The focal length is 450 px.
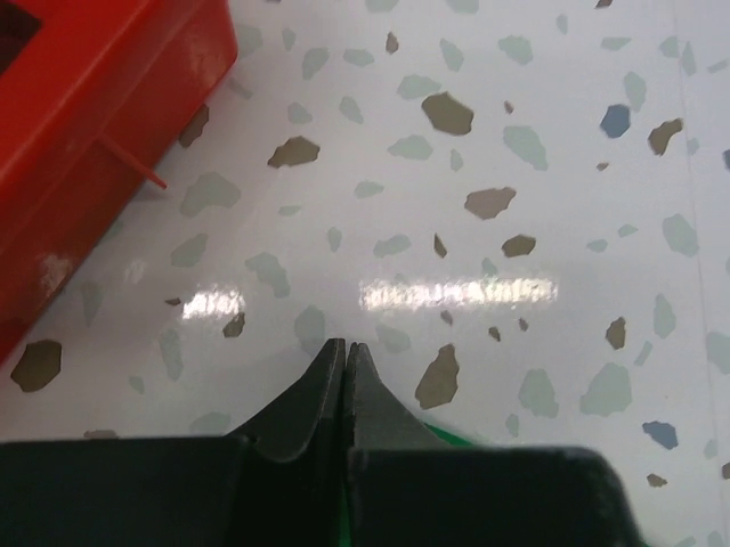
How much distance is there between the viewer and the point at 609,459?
168 millimetres

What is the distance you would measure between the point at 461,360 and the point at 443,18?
13.5 cm

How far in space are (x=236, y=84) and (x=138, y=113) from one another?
58mm

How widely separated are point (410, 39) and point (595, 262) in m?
0.12

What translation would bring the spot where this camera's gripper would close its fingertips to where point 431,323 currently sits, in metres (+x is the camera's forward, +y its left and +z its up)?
(0.018, -0.030, 0.007)

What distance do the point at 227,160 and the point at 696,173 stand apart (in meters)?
0.19

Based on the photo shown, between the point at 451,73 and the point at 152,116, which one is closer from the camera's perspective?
the point at 152,116

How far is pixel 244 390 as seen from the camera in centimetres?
15.7

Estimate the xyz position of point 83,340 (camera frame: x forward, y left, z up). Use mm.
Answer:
(153, 100, -22)

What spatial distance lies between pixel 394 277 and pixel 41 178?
0.11 m

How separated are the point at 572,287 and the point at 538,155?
5.4cm

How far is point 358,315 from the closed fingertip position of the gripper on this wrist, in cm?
1.9

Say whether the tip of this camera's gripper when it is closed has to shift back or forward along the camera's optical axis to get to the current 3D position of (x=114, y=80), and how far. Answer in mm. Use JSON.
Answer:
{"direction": "back", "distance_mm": 59}

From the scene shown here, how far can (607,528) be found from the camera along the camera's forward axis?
3.0 centimetres

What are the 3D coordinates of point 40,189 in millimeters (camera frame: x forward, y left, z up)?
(89, 67, 18)

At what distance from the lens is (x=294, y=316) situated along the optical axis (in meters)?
0.16

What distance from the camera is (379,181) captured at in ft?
0.55

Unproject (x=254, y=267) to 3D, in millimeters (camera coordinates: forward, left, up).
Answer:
(161, 42, 4)

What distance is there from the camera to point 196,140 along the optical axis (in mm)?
163

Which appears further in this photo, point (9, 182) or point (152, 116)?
point (152, 116)

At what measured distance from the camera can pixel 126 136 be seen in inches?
4.62

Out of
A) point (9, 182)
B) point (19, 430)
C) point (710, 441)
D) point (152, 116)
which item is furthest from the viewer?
point (710, 441)

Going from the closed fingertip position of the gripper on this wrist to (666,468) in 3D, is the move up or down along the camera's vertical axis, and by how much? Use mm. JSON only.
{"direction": "down", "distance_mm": 50}

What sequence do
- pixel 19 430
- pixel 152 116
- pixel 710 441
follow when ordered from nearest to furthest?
1. pixel 152 116
2. pixel 19 430
3. pixel 710 441

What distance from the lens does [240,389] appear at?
0.16 metres

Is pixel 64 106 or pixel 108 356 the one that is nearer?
pixel 64 106

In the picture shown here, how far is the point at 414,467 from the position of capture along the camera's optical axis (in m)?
0.03
